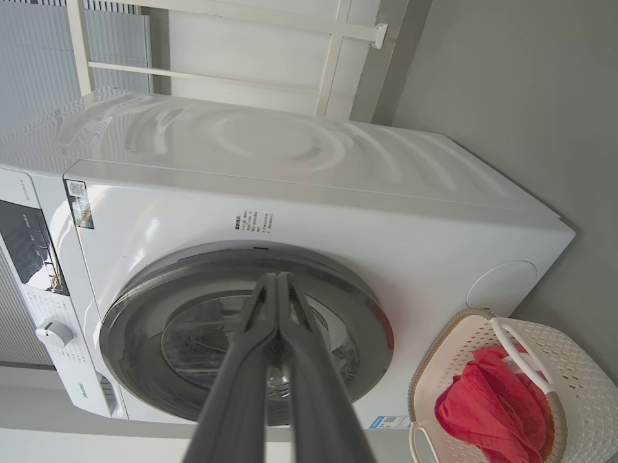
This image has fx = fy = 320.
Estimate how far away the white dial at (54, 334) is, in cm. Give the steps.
Real size ≈ 5.4 cm
Opposite edges: (42, 322), (65, 345)
Size in the image = √((65 − 42)² + (345 − 322)²) = 33 px
Depth = focal length × real size / size in the image = 320 × 5.4 / 33 = 52.4 cm
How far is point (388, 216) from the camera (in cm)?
39.9
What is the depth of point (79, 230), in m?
0.419
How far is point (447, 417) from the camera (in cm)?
48.4
